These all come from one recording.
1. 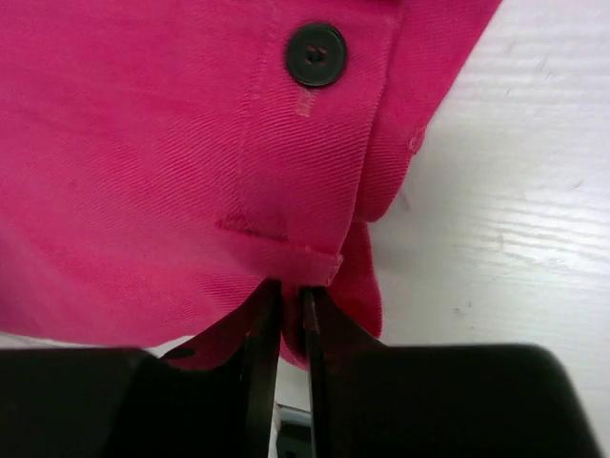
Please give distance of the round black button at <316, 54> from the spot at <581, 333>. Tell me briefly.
About 14.7 centimetres.
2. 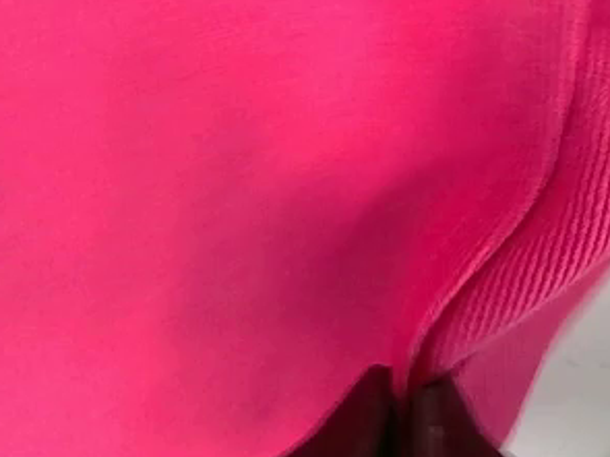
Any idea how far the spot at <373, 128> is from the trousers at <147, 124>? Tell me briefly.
Roughly 4.1 centimetres in a straight line.
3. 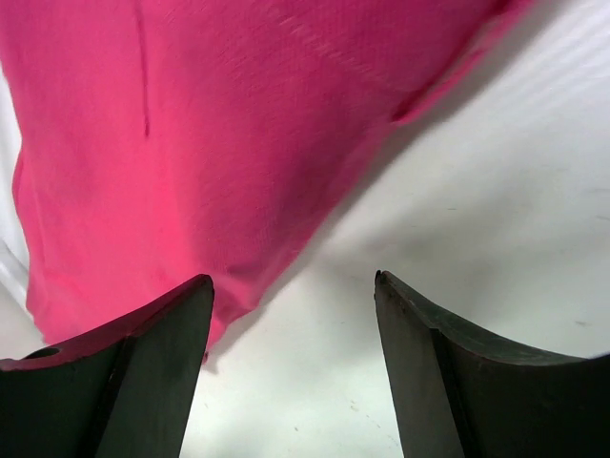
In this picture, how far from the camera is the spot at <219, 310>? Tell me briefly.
23.3 centimetres.
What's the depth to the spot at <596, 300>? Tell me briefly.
I'd say 11.9 centimetres.
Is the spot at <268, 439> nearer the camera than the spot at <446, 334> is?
no
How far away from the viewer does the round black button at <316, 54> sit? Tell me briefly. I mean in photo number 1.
11.9 centimetres or so.
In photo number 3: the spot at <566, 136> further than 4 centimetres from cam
yes
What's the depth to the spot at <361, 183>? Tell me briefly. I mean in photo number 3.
Close to 14.9 centimetres.
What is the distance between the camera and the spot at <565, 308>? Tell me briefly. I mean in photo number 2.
16.9 centimetres, roughly.
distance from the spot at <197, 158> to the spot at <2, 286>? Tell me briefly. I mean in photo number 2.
Roughly 5.2 centimetres.
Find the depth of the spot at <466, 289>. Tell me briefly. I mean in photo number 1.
Depth: 15.6 centimetres.
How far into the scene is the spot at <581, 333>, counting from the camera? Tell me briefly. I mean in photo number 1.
14.9 centimetres, roughly.
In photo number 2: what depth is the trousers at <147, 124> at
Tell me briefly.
Its depth is about 15.8 centimetres.
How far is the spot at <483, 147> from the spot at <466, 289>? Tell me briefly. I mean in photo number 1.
About 5.9 centimetres, straight-line.
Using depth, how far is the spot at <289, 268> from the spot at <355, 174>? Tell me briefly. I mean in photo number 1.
Best guess: 4.0 centimetres.
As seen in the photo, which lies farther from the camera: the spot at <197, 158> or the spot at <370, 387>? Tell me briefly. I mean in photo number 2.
It would be the spot at <197, 158>.
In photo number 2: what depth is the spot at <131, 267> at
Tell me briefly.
Estimated at 17.5 centimetres.
